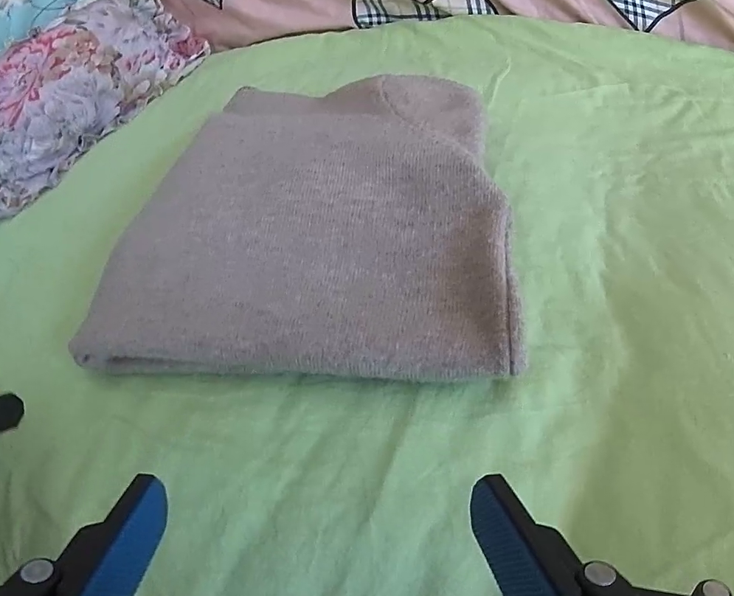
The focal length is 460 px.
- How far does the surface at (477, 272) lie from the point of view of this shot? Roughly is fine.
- roughly 19 cm
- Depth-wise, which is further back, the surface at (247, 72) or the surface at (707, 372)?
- the surface at (247, 72)
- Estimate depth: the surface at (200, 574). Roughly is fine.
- roughly 14 cm
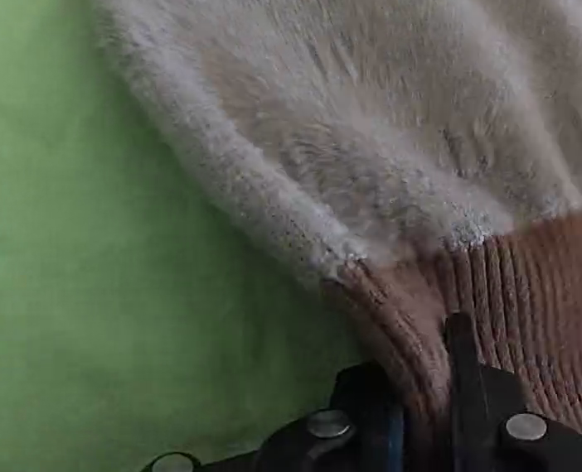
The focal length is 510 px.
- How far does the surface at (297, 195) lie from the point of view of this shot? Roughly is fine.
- roughly 11 cm
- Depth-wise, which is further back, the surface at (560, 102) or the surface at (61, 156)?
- the surface at (560, 102)
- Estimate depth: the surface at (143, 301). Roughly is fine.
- roughly 11 cm
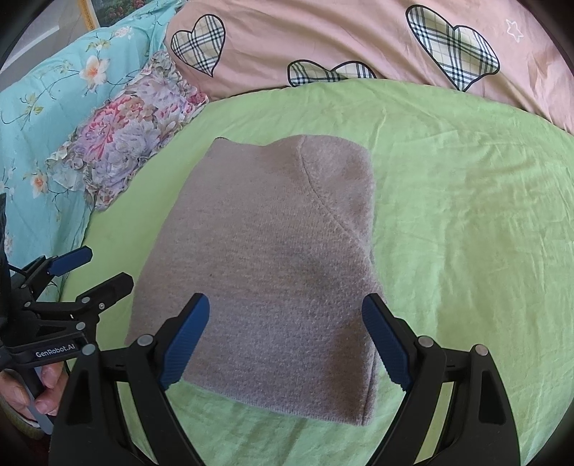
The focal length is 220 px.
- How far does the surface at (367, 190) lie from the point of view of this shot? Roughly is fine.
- roughly 18 cm
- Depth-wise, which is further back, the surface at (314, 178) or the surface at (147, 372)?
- the surface at (314, 178)
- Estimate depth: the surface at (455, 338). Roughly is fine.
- roughly 13 cm
